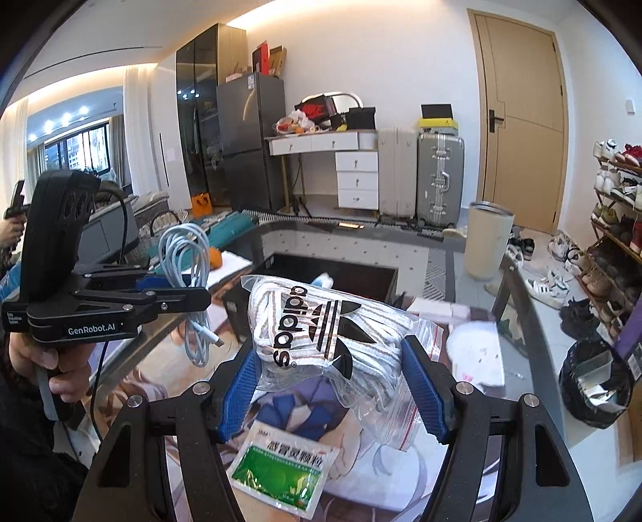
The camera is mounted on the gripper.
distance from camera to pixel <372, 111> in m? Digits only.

1.59

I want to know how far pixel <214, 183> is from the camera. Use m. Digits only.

2.48

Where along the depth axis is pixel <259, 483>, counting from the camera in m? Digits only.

0.15

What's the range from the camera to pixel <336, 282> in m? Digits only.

0.33

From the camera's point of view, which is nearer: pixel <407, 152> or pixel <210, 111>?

pixel <407, 152>

